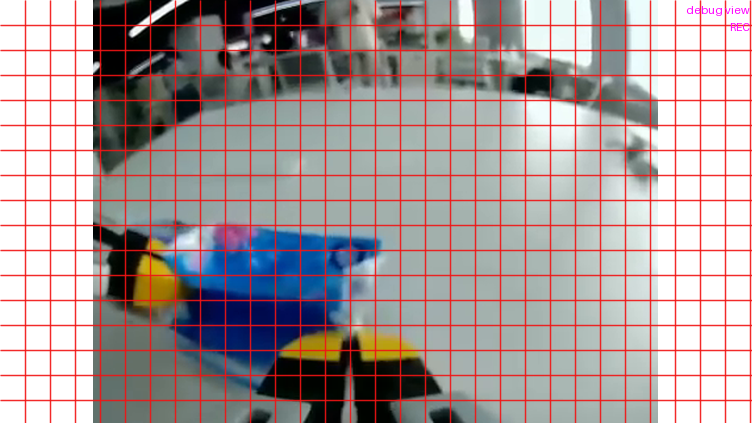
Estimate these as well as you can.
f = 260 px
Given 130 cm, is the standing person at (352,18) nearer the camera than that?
no
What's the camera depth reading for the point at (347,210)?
The distance from the camera to the point at (347,210) comes out to 28.2 cm.
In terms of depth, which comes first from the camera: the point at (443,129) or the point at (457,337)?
In this photo, of the point at (443,129) and the point at (457,337), the one closer to the camera is the point at (457,337).
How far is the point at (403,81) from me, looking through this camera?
The estimated depth of the point at (403,81) from the camera is 267.9 cm.
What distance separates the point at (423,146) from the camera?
The distance from the camera to the point at (423,146) comes out to 40.3 cm.
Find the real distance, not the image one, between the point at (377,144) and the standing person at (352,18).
The 3D distance between the point at (377,144) and the standing person at (352,18) comes to 220.8 cm.
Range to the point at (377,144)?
Measured from the camera, the point at (377,144) is 42.0 cm away.
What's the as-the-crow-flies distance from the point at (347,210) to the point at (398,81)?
The 3D distance between the point at (347,210) and the point at (398,81) comes to 281.3 cm.
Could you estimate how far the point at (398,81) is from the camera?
The camera is separated from the point at (398,81) by 268.5 cm.
